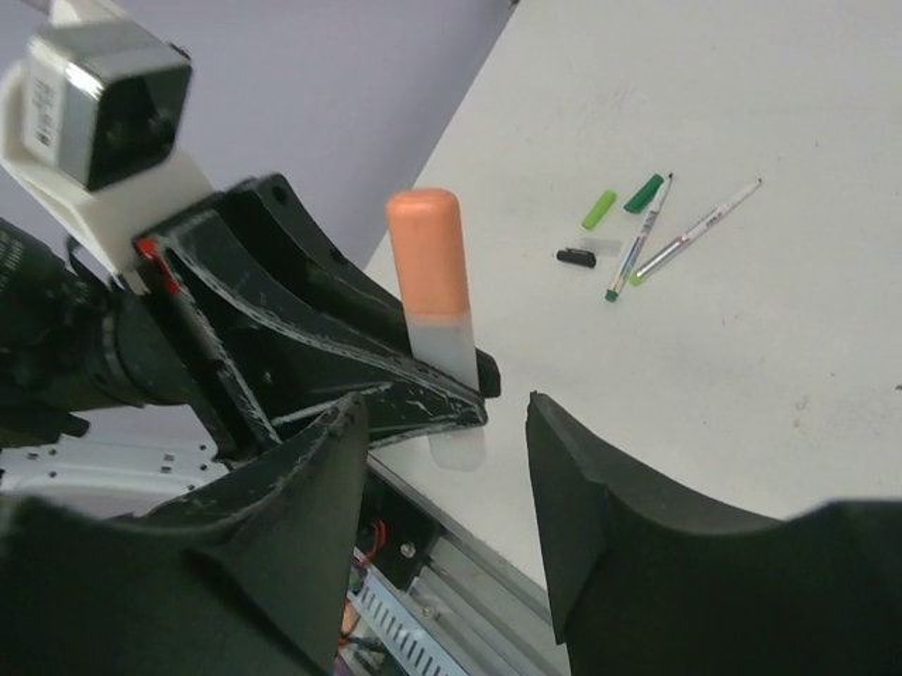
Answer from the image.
the move from the black cap near (575, 258) to the lime green cap near (601, 209) in camera left/right, up/down, forward/back?
a) 2.7 cm left, 4.9 cm up, 0.8 cm forward
b) 2.7 cm right, 4.9 cm up, 0.8 cm forward
c) 2.7 cm left, 4.9 cm down, 0.8 cm forward
d) 2.7 cm right, 4.9 cm down, 0.8 cm forward
Answer: b
If the camera stays put, does the dark green cap near (644, 193) need to go right or left to end up horizontally centred?
a) left
b) right
Answer: a
